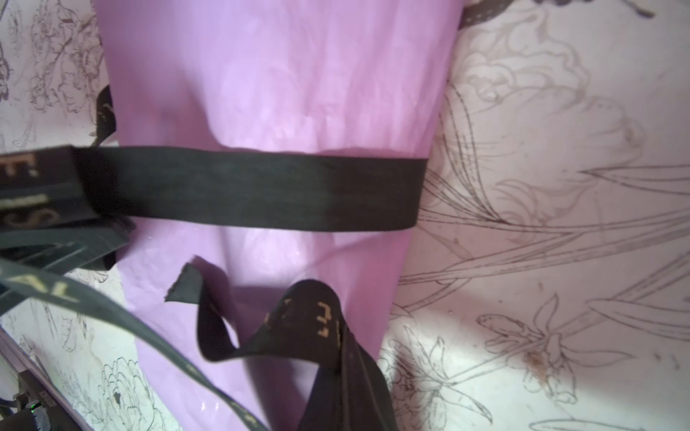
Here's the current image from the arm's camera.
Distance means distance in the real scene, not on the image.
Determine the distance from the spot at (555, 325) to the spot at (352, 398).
About 8.5 centimetres
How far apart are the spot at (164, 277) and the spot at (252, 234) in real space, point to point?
About 7.3 centimetres
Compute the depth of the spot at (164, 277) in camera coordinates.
About 13.0 centimetres
